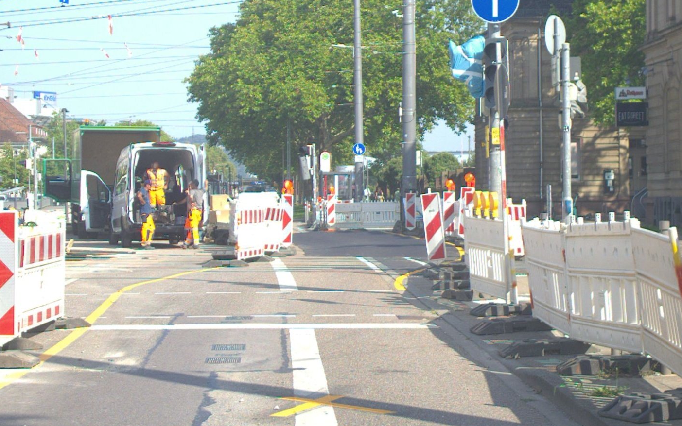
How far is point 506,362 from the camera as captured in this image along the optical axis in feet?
45.5

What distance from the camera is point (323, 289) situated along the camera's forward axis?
892 inches

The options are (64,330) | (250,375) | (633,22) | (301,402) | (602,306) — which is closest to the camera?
(301,402)

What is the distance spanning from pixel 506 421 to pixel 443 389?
5.42 ft

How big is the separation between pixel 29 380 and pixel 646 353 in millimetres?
4663

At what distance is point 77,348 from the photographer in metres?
15.1

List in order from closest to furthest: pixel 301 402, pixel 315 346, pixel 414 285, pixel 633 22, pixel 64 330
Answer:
pixel 301 402 → pixel 315 346 → pixel 64 330 → pixel 414 285 → pixel 633 22

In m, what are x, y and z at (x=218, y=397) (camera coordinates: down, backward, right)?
(1.28, -11.58, -0.85)

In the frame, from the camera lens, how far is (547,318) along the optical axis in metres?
16.3

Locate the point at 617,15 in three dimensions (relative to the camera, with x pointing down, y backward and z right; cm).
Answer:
(-833, -7092, 1173)

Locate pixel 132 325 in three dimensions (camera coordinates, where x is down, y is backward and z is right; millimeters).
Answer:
(1162, -17291, -2164)

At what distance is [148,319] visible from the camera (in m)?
18.0

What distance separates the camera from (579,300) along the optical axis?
47.2 feet

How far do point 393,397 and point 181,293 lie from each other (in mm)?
10731

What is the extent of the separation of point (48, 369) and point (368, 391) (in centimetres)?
292

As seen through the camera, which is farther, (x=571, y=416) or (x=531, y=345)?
(x=531, y=345)

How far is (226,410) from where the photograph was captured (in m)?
10.9

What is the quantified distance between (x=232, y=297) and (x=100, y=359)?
720 cm

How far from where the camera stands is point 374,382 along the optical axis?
40.9 feet

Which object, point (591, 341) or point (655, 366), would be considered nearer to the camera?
point (655, 366)

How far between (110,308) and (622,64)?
55.4 meters

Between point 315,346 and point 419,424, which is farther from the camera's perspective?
point 315,346

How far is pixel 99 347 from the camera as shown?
15063 millimetres
